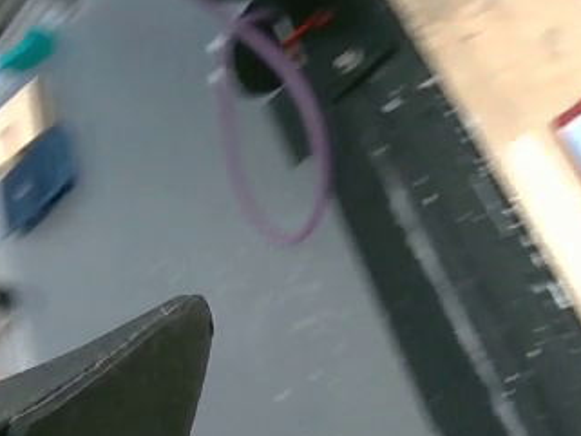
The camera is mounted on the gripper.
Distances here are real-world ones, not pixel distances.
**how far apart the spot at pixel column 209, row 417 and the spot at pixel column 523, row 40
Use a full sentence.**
Going straight from the spot at pixel column 209, row 417 to the spot at pixel column 523, row 40 covers 0.351 metres.

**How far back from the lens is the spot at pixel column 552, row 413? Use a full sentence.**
The spot at pixel column 552, row 413 appears at a camera distance of 0.364 metres.

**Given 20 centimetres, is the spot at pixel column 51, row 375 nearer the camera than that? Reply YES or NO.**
YES

